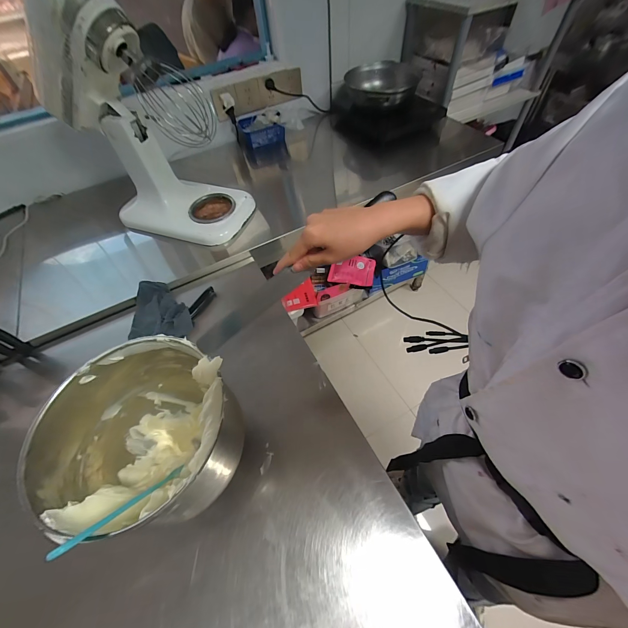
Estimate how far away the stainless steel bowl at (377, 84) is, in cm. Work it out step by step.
Edges: (343, 79), (420, 79)
Physical span ≈ 27.3 cm
Span in the image = 420 − 343 = 77 px
Focal length ≈ 290 px
Depth = focal length × physical span ÷ span in the image = 290 × 27.3 ÷ 77 = 102.8 cm
